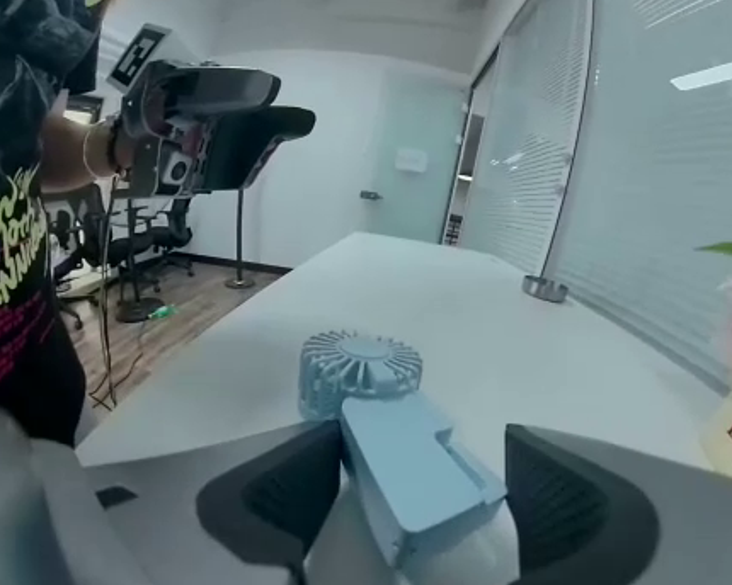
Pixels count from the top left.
[INFO] lens-to-spot at pixel <574, 206> distance: 1.8 feet.
[INFO] measured depth of the spot at pixel <375, 79>: 7.0 feet.
[INFO] the spot at pixel <518, 400> depth (from camera): 0.5 feet.
